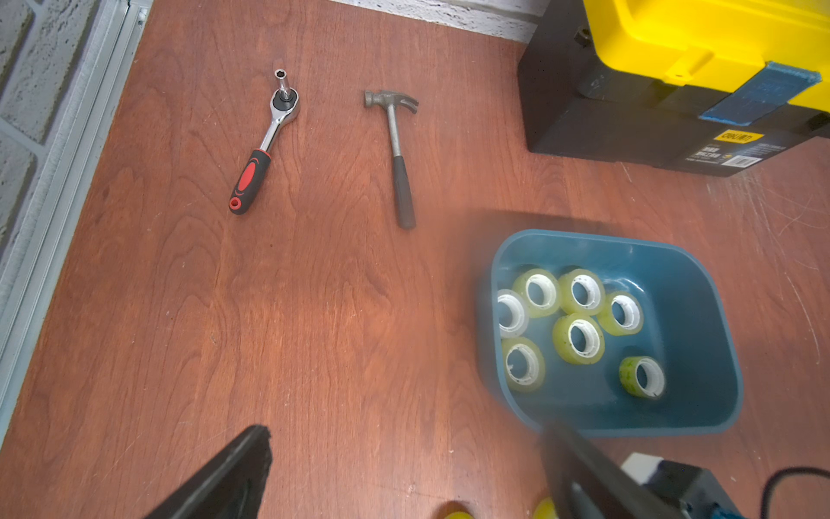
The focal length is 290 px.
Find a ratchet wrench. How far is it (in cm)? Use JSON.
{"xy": [283, 100], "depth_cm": 32.7}
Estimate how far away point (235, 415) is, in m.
0.25
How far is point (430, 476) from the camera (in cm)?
26.4
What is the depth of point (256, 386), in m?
0.26
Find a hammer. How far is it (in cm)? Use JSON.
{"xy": [387, 98], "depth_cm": 35.3}
